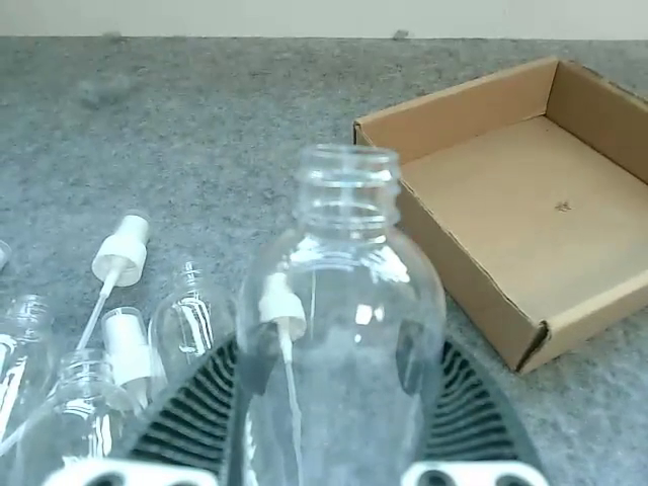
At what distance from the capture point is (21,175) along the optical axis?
0.984 feet

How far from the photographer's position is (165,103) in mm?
351

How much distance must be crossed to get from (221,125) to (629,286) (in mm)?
269

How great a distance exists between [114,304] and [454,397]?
0.180 m

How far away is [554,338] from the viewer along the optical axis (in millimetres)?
174

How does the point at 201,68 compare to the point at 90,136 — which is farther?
the point at 201,68

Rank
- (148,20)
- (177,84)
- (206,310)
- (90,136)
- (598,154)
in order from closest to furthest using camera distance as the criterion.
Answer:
(206,310) → (598,154) → (90,136) → (177,84) → (148,20)

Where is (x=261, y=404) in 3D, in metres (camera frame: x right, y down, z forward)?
(-0.020, 0.043, 0.122)

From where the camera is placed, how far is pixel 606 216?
25.7 centimetres

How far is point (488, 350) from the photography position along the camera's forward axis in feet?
0.673

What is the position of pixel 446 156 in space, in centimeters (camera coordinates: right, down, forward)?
(7.1, -5.6, 29.4)

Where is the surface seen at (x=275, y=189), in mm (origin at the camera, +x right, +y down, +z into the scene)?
(-37, -33, 282)

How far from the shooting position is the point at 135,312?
0.736 feet

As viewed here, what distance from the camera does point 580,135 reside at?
0.299m

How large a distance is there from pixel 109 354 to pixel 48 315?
0.061 metres

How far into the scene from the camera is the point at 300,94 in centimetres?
35.3

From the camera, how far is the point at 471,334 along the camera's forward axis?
211 mm

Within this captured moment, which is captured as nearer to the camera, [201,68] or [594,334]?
[594,334]

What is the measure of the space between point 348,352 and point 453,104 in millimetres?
204

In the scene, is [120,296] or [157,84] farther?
[157,84]

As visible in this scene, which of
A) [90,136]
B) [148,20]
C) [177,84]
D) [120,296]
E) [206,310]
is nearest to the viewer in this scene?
[206,310]

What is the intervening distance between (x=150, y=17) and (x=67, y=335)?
32.0 centimetres

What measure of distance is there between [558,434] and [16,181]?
1.105 feet
